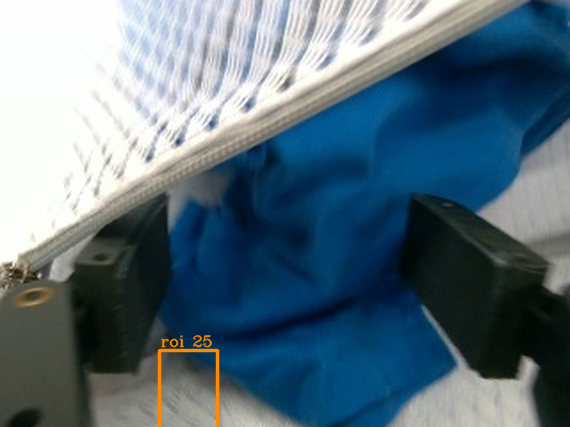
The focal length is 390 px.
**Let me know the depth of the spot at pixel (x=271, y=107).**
2.7 inches

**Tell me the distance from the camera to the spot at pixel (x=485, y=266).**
2.7 inches

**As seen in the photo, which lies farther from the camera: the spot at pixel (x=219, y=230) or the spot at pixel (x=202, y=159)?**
The spot at pixel (x=219, y=230)

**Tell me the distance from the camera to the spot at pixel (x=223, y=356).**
3.4 inches

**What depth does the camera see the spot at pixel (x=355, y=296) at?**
3.9 inches

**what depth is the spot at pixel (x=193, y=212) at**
4.0 inches

